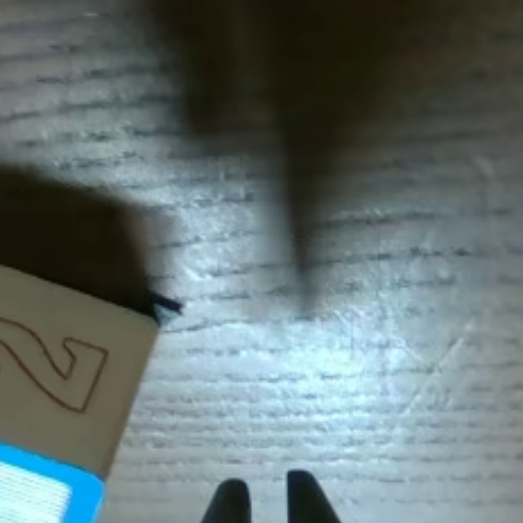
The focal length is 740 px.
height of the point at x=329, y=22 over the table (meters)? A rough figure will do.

It's 0.00 m up.

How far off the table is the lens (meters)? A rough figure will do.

The camera is at 0.09 m.

